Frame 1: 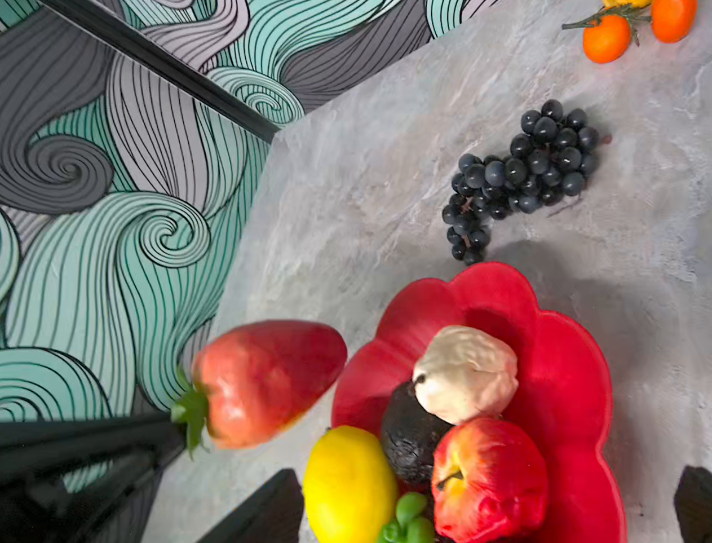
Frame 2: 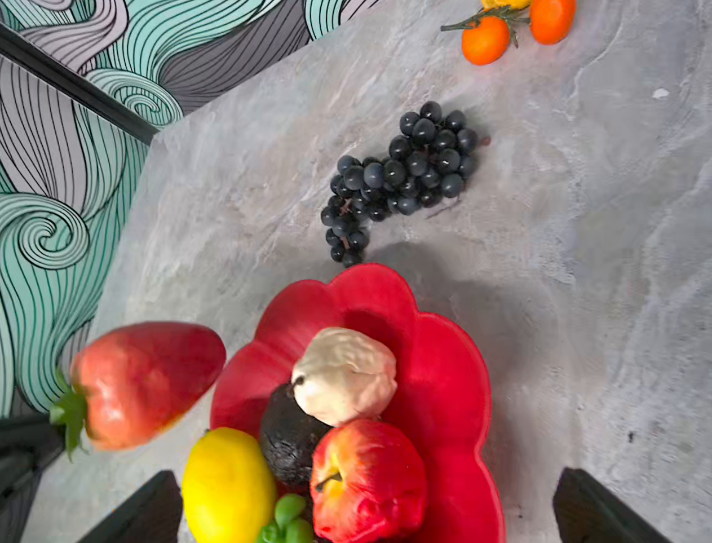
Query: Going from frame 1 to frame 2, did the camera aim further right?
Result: Yes
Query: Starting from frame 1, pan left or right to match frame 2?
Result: Right
